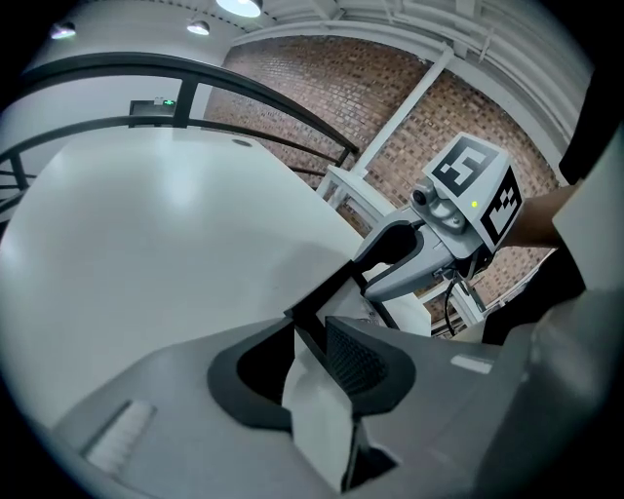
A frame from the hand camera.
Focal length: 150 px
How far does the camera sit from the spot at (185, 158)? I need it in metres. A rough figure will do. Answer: 0.21 metres
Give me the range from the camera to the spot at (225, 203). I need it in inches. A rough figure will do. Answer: 8 inches
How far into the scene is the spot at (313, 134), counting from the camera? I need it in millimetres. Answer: 1681 millimetres
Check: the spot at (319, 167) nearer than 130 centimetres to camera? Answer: no
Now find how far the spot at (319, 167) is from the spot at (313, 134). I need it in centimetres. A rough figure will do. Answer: 46 centimetres
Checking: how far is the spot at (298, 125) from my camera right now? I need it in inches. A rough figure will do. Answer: 69 inches
